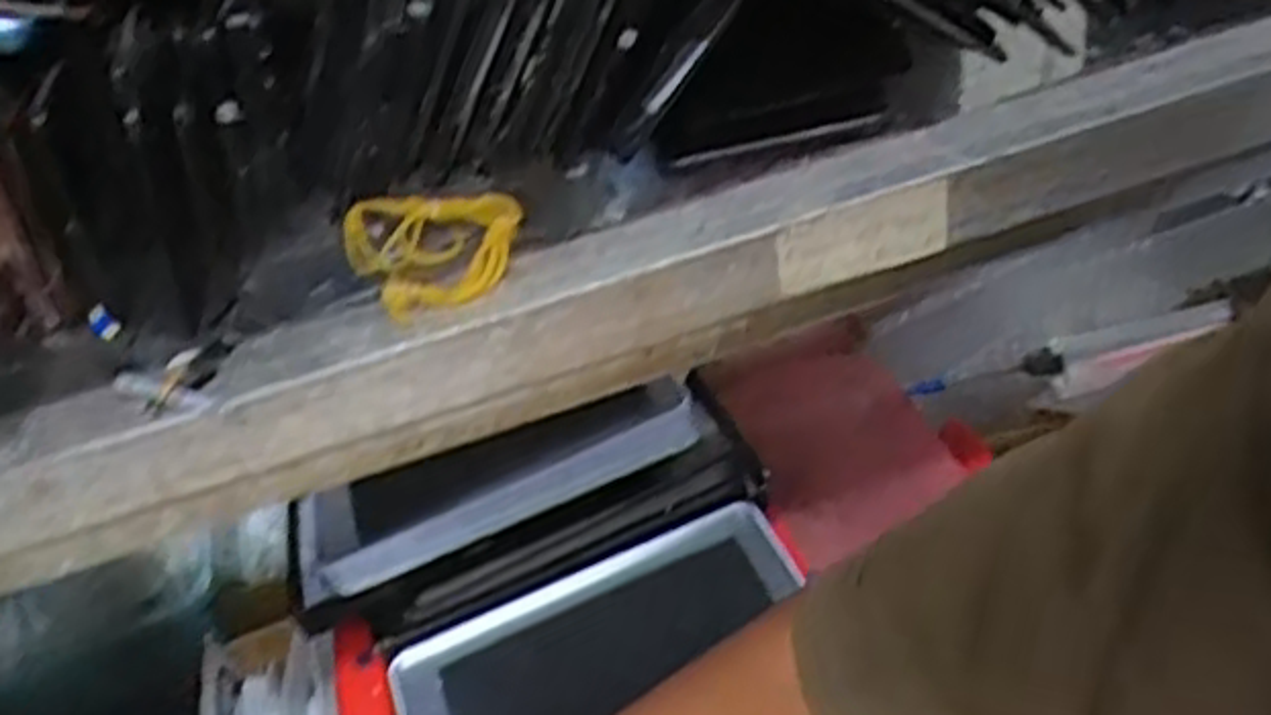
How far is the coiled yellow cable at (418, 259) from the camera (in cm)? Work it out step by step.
Edge pixels: (341, 229), (519, 229)
Actual size ~ 4.9 cm
Size in the image = 519 - 341 = 178 px
Focal length ~ 1170 px
Distance = focal length * actual size / size in the image = 1170 * 4.9 / 178 = 32.2 cm
